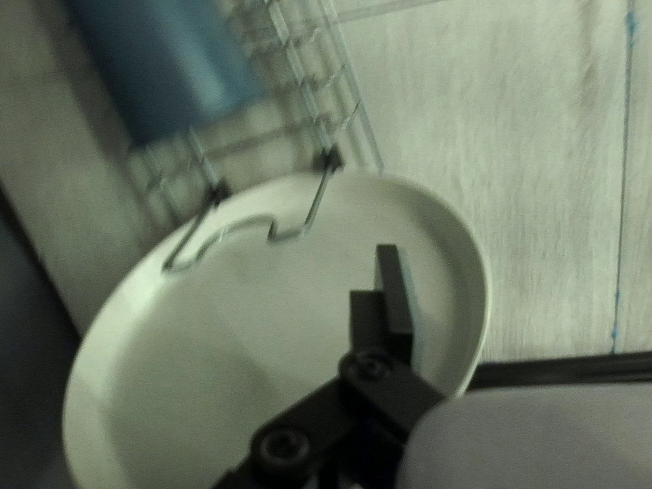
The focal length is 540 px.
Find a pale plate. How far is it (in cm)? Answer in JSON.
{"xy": [216, 341], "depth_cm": 33.4}
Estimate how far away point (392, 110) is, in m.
0.37
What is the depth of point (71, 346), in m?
0.51
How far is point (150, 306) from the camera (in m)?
0.36
